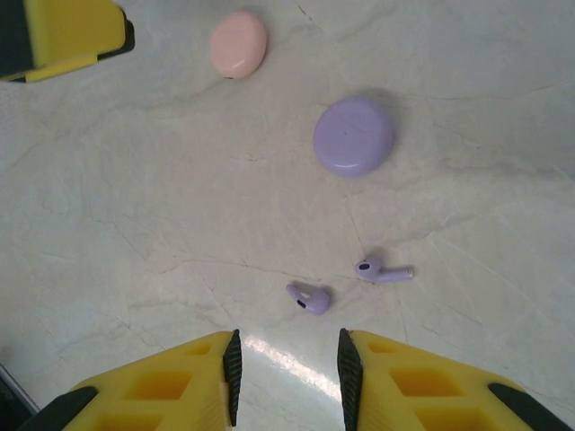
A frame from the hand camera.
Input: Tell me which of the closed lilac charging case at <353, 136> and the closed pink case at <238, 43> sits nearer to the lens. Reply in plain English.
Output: The closed lilac charging case, it seems.
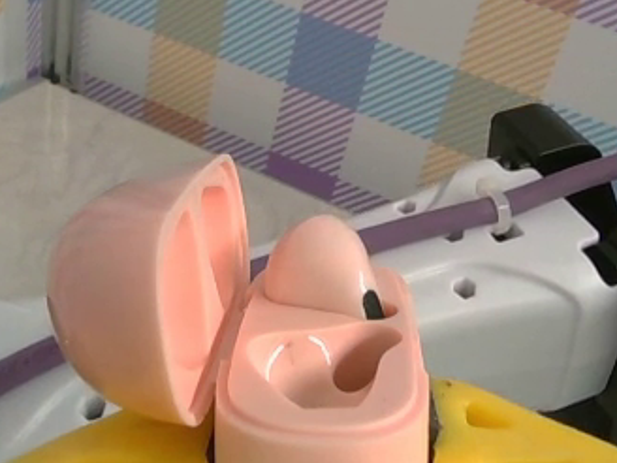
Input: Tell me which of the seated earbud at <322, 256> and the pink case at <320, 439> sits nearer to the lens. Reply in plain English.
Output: The pink case, it seems.
